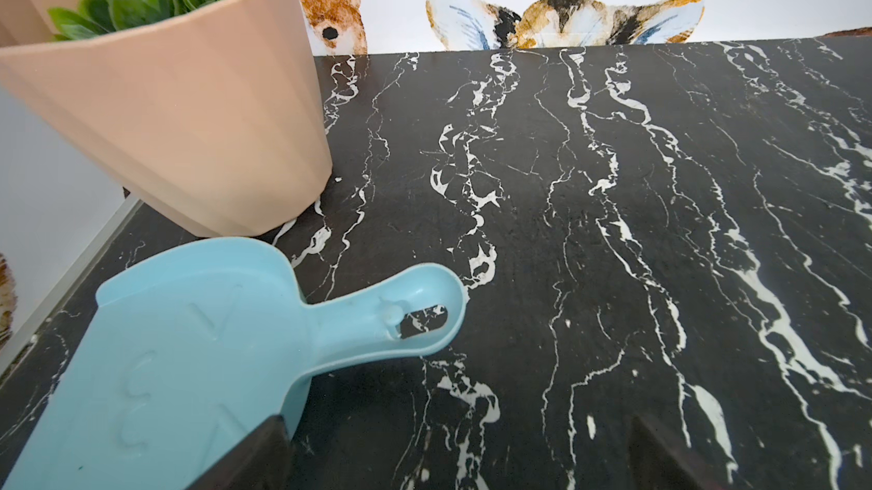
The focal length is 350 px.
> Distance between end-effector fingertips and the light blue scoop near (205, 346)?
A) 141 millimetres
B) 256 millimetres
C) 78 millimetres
A
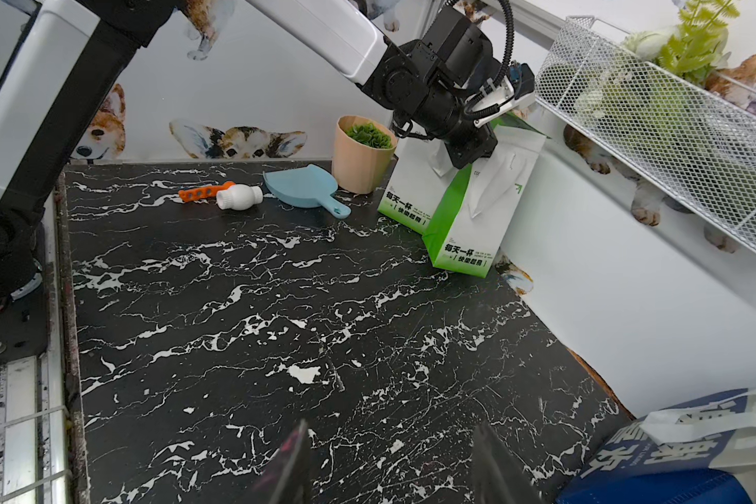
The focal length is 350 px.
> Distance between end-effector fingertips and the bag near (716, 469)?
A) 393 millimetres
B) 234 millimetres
A
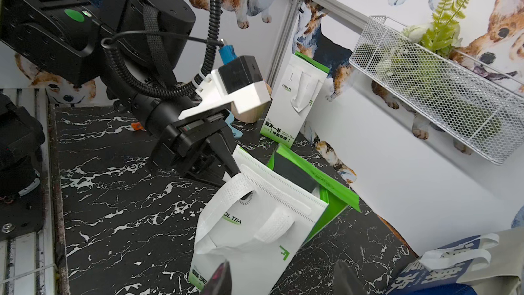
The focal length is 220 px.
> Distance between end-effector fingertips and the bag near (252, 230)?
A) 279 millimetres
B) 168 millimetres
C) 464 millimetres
B
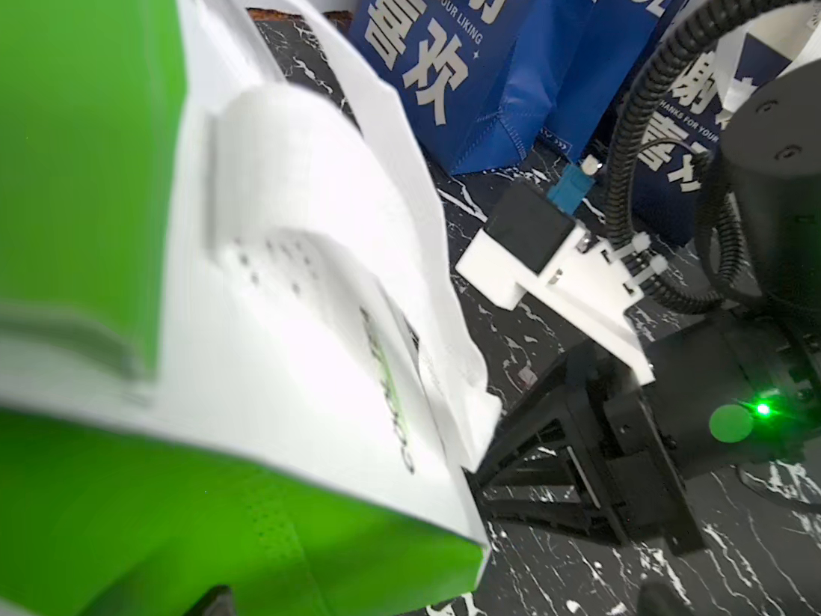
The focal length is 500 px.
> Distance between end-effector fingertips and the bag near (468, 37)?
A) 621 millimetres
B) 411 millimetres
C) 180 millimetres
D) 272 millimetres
B
